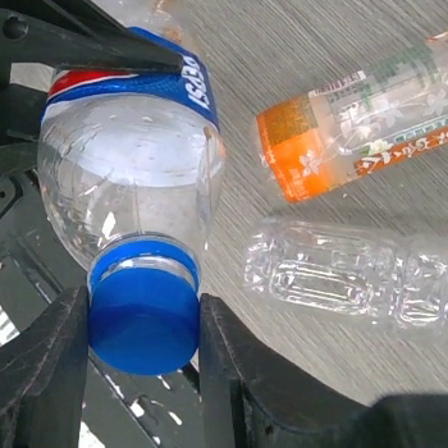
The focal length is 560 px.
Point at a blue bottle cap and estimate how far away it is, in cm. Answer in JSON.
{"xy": [145, 302], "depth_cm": 13.9}
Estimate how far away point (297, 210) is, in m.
0.398
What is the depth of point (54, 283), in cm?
48.3
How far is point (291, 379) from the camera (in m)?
0.086
